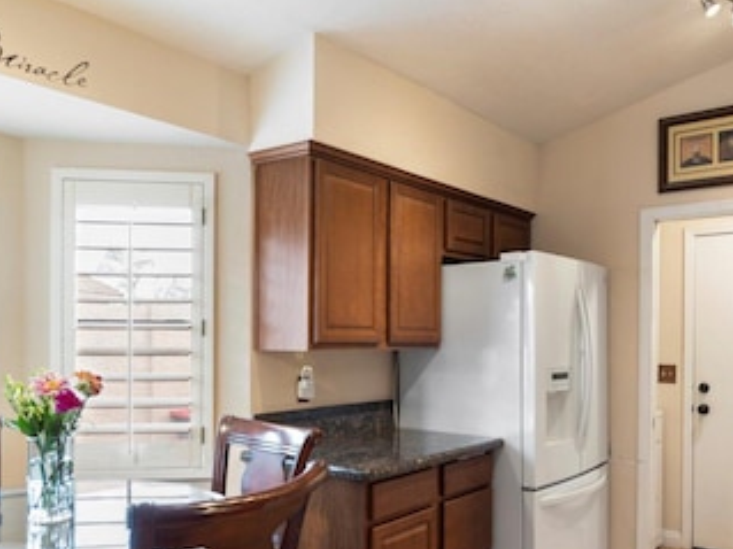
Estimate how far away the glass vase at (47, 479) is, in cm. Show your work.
Edges: (48, 436), (50, 524)
Actual size ≈ 24.3 cm
Apparent size = sqrt((50 - 48)^2 + (524 - 436)^2) = 88 px
Focal length ≈ 670 px
Depth = focal length * actual size / apparent size = 670 * 24.3 / 88 = 185.0 cm
